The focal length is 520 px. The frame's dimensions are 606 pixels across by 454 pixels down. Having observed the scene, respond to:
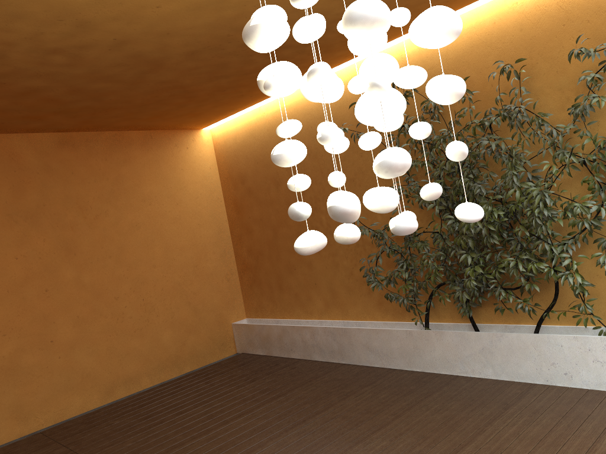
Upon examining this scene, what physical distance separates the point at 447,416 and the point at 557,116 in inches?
92.2

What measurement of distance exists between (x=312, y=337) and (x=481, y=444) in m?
2.76

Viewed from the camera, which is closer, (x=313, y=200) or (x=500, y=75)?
(x=500, y=75)

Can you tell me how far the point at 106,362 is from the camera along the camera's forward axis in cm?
577

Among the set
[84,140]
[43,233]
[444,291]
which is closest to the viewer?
[444,291]

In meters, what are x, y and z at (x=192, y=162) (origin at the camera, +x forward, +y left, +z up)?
(6.80, 1.43, 0.84)

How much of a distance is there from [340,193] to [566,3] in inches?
128

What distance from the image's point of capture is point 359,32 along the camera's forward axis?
1.40 metres

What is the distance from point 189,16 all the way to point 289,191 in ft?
9.72

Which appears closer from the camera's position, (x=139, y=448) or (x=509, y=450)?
(x=509, y=450)

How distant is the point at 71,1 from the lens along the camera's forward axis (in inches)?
113

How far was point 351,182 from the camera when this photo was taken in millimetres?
5411

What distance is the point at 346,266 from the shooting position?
222 inches

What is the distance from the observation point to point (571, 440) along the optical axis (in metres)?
3.11

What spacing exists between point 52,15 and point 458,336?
3793 mm

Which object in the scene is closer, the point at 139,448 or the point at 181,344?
the point at 139,448

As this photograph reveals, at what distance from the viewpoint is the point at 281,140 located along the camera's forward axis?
19.9ft

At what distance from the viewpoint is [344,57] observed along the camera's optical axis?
4.88 meters

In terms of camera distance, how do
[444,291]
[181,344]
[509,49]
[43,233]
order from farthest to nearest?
[181,344] > [43,233] > [444,291] > [509,49]

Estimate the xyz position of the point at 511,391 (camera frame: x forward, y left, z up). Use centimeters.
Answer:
(399, -159, -125)

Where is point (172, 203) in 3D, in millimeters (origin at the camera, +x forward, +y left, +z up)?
(6536, 1625, 299)

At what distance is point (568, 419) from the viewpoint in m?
3.37

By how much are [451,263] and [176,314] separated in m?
3.49
